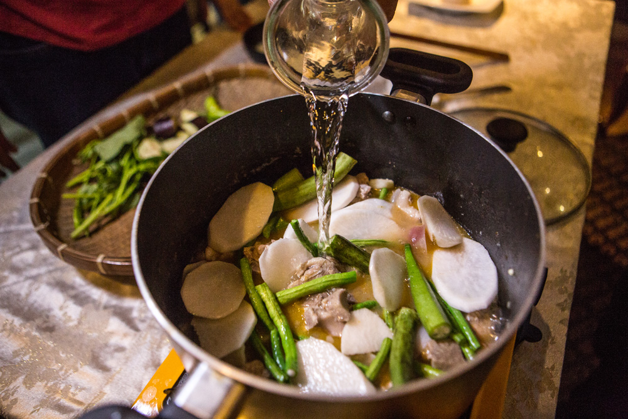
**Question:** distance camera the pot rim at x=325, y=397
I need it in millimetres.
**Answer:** 210 mm

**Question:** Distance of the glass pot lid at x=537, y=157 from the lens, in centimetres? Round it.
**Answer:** 46 cm

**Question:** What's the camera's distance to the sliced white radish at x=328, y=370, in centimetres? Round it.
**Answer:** 30 cm

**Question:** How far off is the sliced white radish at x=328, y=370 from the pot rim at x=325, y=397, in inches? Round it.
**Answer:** 4 in

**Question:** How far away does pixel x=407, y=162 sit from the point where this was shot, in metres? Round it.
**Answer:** 0.42 m

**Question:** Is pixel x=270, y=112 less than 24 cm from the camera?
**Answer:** no

